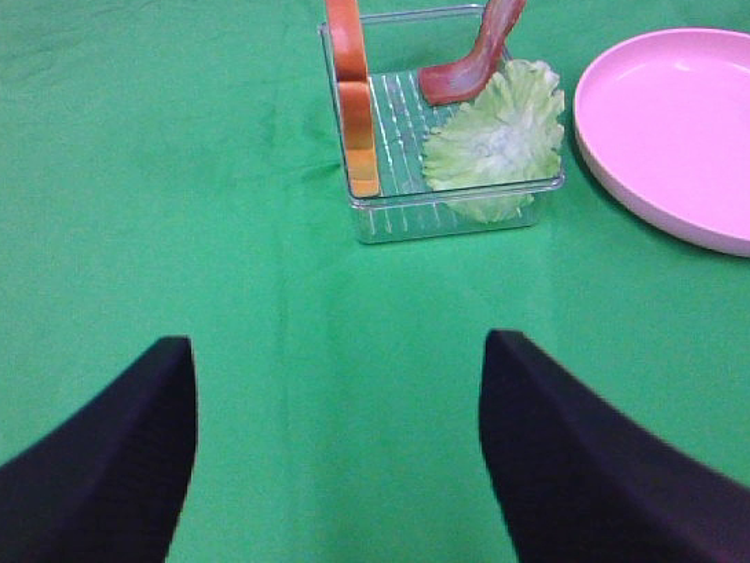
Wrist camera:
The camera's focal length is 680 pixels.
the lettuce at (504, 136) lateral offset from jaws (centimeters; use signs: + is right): 12.2
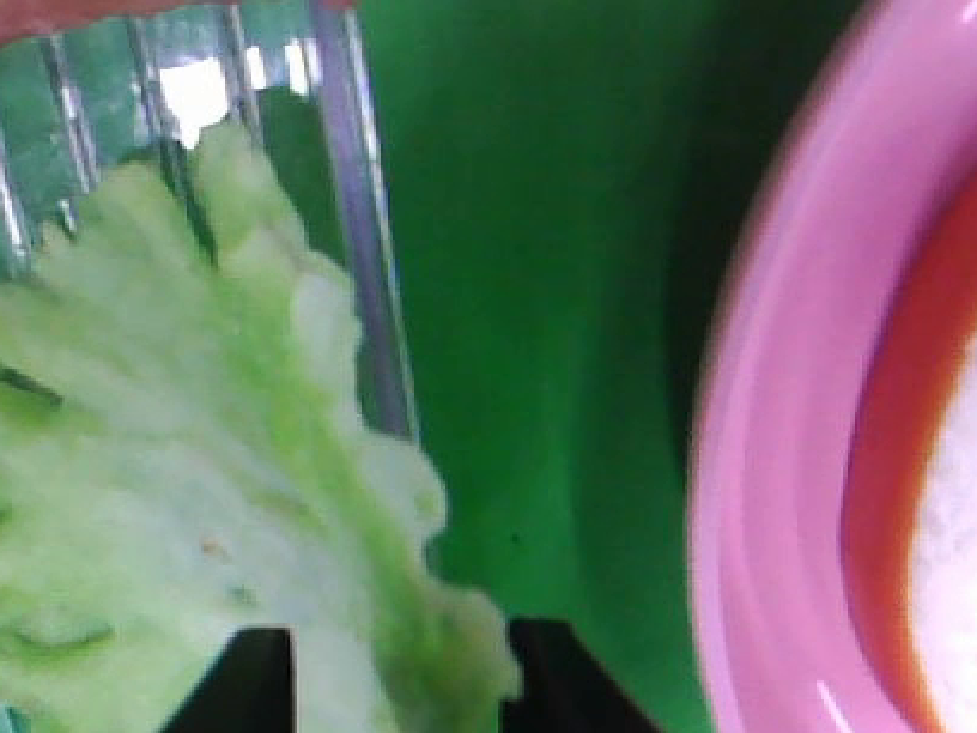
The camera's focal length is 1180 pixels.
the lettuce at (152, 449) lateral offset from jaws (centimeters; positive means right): -3.0
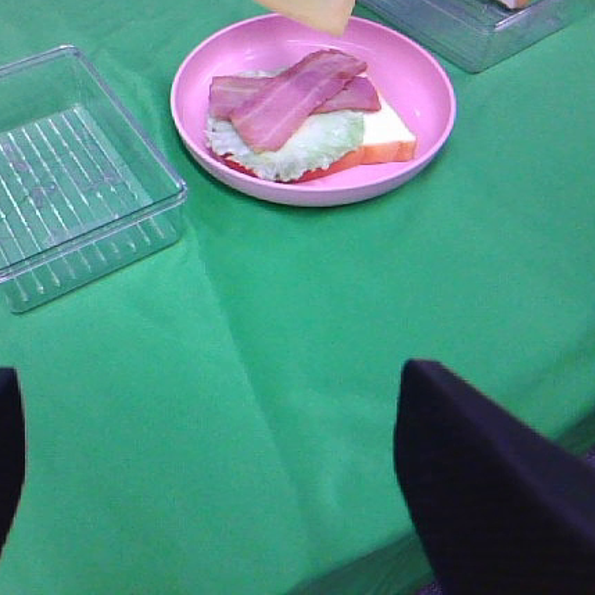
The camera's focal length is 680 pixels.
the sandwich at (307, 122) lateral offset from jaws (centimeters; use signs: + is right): 7.9
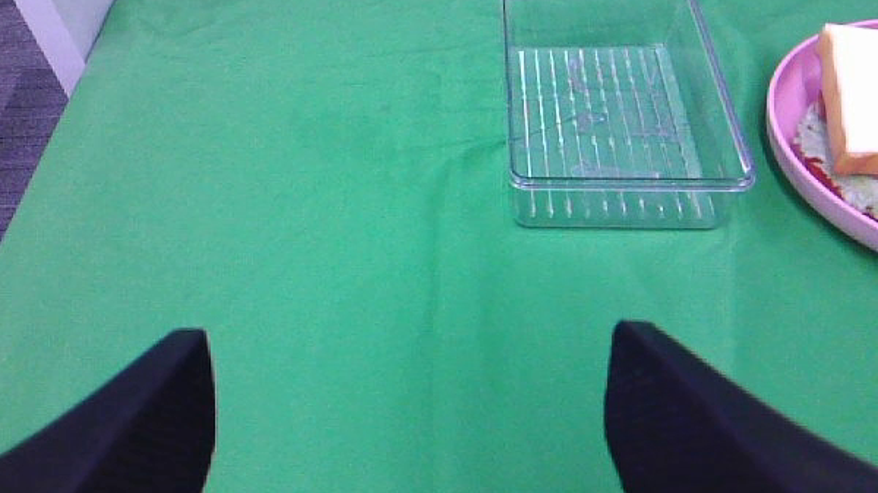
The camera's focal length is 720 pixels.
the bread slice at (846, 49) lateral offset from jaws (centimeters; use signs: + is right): 27.8
